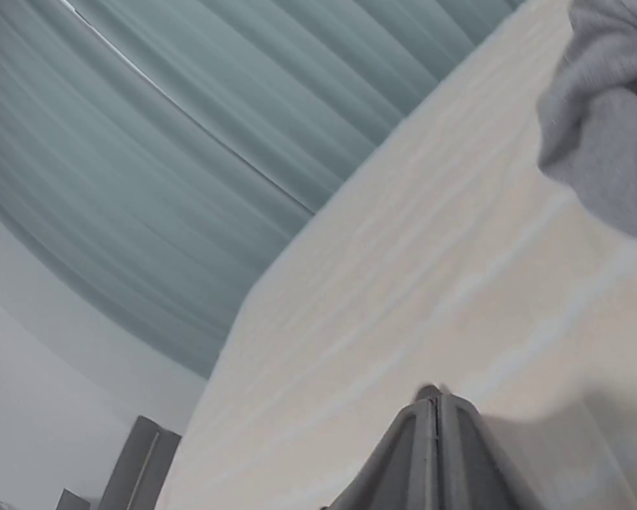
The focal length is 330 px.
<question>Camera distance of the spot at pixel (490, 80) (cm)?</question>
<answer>It's roughly 48 centimetres from the lens.</answer>
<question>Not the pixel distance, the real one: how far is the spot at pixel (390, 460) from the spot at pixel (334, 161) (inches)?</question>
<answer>approx 55 inches</answer>
